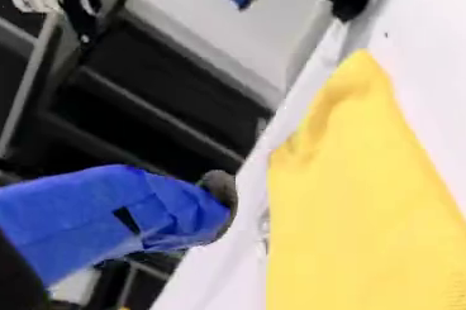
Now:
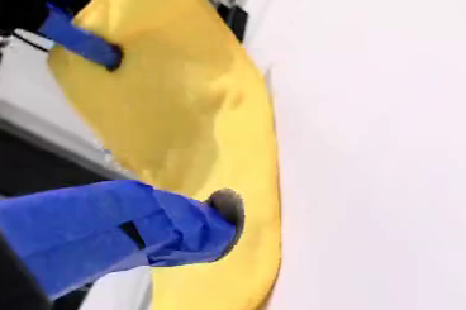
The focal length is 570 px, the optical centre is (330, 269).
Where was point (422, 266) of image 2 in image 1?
out of view
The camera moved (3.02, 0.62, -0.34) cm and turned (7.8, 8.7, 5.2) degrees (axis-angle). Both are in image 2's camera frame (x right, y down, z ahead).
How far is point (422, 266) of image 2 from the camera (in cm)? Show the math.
Same point in image 1: out of view, so can't triangulate
Depth by eye ≈ 19.0 cm
